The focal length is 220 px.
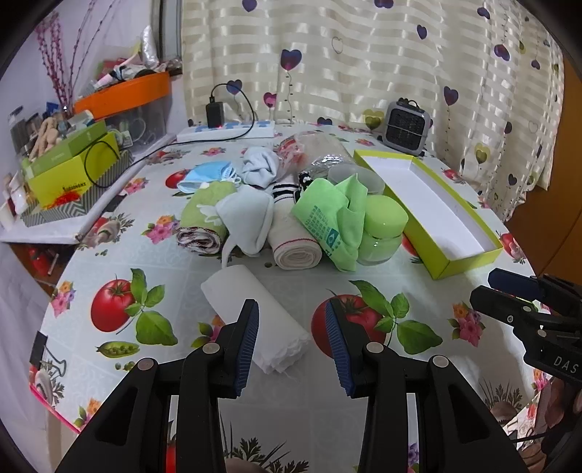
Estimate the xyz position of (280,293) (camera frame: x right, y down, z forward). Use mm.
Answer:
(-9, 43, 206)

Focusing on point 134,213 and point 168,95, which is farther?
point 168,95

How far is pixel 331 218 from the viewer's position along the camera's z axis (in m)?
0.213

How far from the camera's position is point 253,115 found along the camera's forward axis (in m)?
0.567

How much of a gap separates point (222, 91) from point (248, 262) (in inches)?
21.42

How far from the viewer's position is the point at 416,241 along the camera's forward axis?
9.70 inches

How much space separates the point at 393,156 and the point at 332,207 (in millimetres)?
295

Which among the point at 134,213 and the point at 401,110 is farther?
the point at 401,110

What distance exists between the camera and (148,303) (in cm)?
18.7

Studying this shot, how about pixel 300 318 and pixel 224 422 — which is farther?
pixel 300 318

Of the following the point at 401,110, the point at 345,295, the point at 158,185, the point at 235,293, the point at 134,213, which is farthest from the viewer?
the point at 401,110

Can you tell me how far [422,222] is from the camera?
291 mm

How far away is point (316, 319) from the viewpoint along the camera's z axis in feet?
0.620

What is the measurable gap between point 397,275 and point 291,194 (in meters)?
0.146

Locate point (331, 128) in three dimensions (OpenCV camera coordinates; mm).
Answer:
(123, -352, 592)

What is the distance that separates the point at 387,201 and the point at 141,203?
356mm

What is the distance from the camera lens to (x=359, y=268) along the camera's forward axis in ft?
0.758

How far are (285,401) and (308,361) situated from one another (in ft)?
0.126

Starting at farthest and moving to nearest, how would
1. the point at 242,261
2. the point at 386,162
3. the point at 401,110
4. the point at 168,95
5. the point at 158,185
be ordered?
the point at 168,95
the point at 401,110
the point at 386,162
the point at 158,185
the point at 242,261

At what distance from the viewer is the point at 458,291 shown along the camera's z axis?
0.209 metres

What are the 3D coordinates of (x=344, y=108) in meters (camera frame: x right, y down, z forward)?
(0.161, -0.412, 0.563)

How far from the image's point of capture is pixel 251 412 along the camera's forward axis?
13.0cm

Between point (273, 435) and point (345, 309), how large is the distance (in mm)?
127
